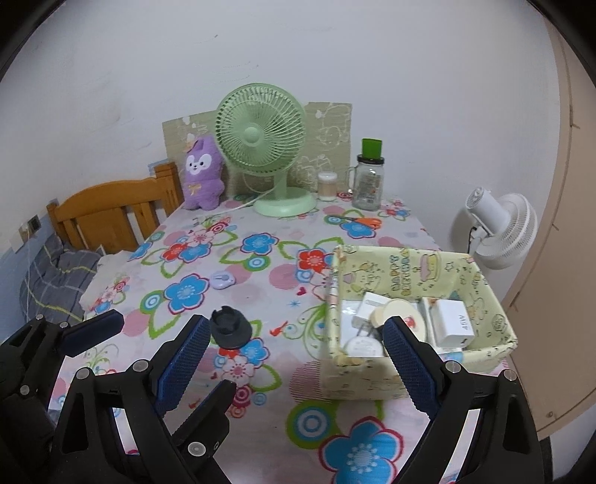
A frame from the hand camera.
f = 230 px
If I'm looking through this camera, how far away is the yellow fabric box at pixel (421, 324)? (Unit: mm)

Depth: 251 mm.

Which of the black round lid at pixel (230, 328) and the point at (212, 68) is at the greater distance from the camera?

The point at (212, 68) sits farther back.

Which is further into the scene, the point at (161, 81) or the small lilac gadget at pixel (222, 279)?

The point at (161, 81) is the farther one.

Need the farther of the floral tablecloth at pixel (268, 391) and the point at (257, 256) from the camera.

The point at (257, 256) sits farther back.

What is the distance between the camera and the point at (346, 335)? (Unit: mm)

I'd say 269 mm.

How far away from the viewer does the point at (132, 129) sit? (Unit: mm)

560 mm from the camera.

